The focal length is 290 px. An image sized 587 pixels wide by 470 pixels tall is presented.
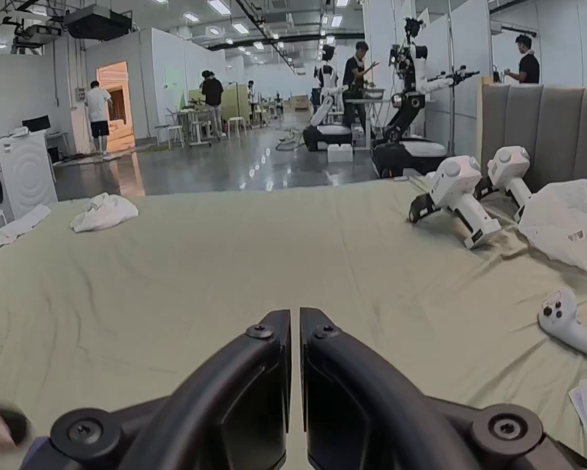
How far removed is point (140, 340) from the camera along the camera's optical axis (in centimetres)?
40.1

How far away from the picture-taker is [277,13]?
5.95 m

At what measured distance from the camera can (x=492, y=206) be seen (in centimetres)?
72.2

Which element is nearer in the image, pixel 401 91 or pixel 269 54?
pixel 401 91

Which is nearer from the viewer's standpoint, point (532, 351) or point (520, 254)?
point (532, 351)

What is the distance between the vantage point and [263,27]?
596.6 cm

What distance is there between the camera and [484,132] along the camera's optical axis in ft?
2.94

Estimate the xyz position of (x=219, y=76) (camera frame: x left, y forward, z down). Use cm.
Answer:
(186.7, 632.0, -384.6)

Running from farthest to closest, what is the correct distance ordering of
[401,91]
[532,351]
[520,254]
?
[401,91], [520,254], [532,351]

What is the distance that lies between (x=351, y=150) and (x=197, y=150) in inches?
116.42

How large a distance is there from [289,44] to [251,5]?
162.4 cm

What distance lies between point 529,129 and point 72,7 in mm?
8462

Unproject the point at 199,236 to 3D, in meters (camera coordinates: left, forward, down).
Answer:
(0.241, 0.728, 0.009)

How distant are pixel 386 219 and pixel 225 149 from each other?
4.56 meters

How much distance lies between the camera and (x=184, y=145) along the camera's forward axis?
18.439ft

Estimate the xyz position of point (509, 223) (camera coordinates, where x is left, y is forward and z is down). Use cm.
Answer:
(-52.0, 58.2, -0.7)

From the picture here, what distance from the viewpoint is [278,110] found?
6.32 meters

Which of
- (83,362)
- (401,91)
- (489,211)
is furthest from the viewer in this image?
(401,91)

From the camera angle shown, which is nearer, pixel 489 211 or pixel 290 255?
pixel 290 255

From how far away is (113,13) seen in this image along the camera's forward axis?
4499 mm

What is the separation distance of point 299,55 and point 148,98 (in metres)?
3.85

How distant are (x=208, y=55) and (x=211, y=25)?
0.86m

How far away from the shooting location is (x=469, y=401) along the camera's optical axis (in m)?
0.27
